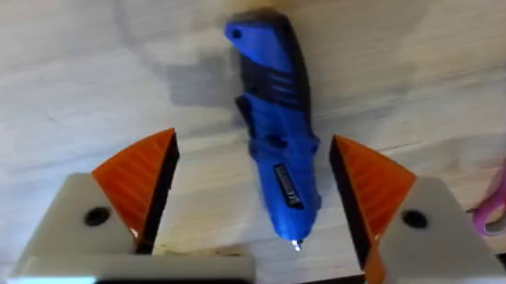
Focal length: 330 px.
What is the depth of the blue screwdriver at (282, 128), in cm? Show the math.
Actual size ≈ 4.7 cm
Opposite edges: (249, 134), (311, 124)
Size in the image = √((311 - 249)² + (134 - 124)²) = 63 px
Depth = focal length · actual size / size in the image = 330 · 4.7 / 63 = 24.6 cm
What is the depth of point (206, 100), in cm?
27.1
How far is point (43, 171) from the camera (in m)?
0.302
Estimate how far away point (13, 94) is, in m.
0.265
